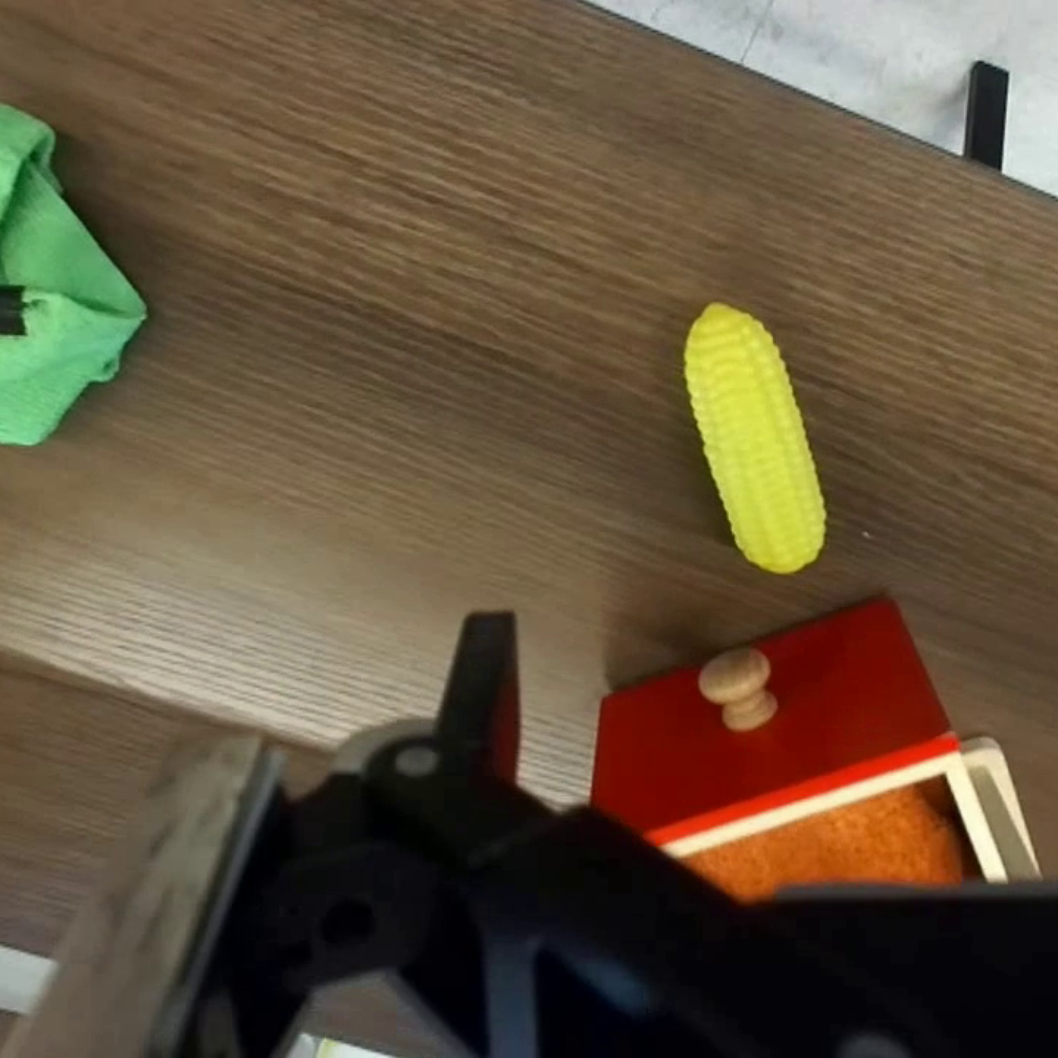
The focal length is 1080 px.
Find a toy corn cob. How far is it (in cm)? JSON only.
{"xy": [757, 440], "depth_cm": 32.8}
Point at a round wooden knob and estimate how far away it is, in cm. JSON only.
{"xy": [736, 686], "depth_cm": 36.0}
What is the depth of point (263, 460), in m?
0.37
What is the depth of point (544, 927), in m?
0.09
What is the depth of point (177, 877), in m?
0.09
